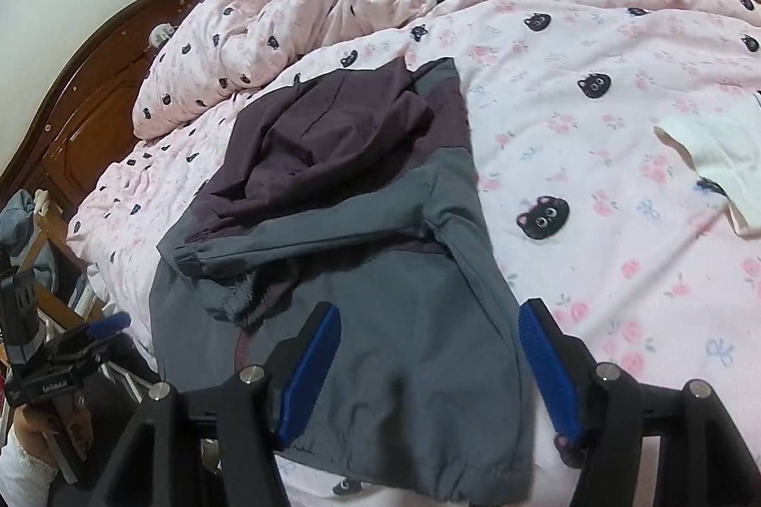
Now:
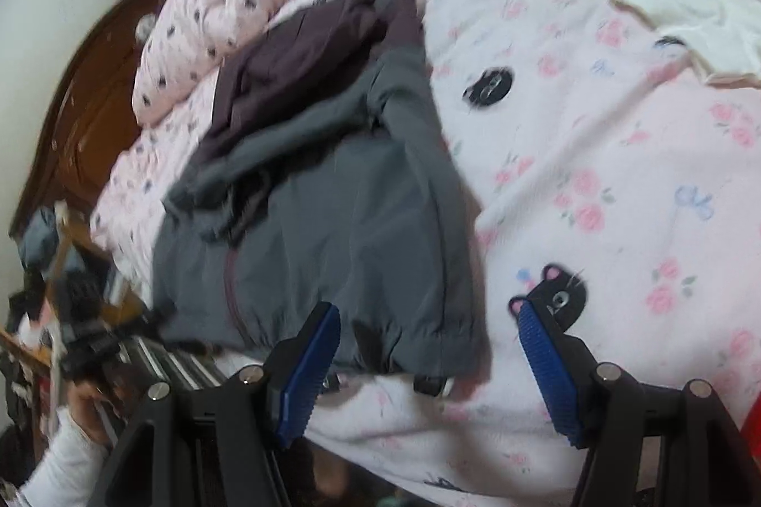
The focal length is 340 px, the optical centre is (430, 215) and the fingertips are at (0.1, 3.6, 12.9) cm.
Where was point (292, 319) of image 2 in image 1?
[321, 425]
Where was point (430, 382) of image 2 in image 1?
out of view
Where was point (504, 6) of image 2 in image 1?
[552, 117]
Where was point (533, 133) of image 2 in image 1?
[586, 276]
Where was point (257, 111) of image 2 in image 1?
[289, 190]
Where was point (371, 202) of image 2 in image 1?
[434, 337]
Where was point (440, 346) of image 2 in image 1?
[506, 481]
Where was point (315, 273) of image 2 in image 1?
[352, 386]
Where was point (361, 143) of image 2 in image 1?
[412, 258]
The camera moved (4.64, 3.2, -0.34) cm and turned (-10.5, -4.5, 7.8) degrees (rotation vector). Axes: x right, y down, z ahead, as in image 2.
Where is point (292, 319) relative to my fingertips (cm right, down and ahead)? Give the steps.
Match in image 1: (321, 425)
Lens distortion: large, but it has little effect on this depth
With the camera's turn undone = (321, 425) rotated by (10.5, 4.5, -7.8) degrees = (380, 354)
Shift in x = 380 - 292 = 88 px
Pixels from centre = 380 - 430 = -50 px
Depth = (focal length * move right - pixels from centre * move ahead) / shift = (340 * 4.64 - (-50) * (-0.34)) / 88 = (1577.6 - 17) / 88 = 1560.6 / 88 = 17.7 cm
Right of the camera ≈ -7.9 cm
Down from the camera ≈ 6.0 cm
Offset = (right, down, depth) - fingertips = (-7.9, 6.0, 17.7) - (0.1, 3.6, 12.9) = (-8.0, 2.4, 4.8) cm
Is that point where the fingertips would close? no
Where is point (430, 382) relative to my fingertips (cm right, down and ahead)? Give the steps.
Match in image 1: out of view, so can't triangulate
Depth by eye ≈ 12.1 cm
Right of the camera ≈ 0.0 cm
Down from the camera ≈ 6.5 cm
Offset = (right, down, depth) - fingertips = (0.0, 6.5, 12.1) - (0.1, 3.6, 12.9) = (-0.1, 2.9, -0.8) cm
Is that point where the fingertips would close? no
